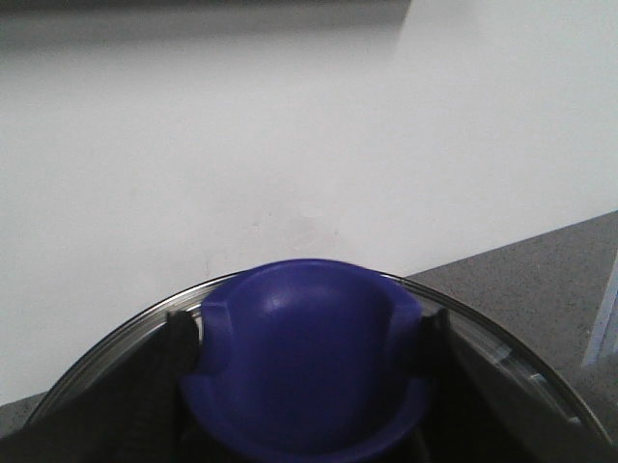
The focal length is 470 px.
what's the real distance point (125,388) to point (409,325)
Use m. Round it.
Looks like 0.07 m.

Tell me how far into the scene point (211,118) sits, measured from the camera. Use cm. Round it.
Maybe 36 cm.

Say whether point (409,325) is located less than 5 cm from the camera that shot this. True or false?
False

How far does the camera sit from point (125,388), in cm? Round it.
Maybe 8 cm.

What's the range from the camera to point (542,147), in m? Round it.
About 0.53 m.

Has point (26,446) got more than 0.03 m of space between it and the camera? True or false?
True

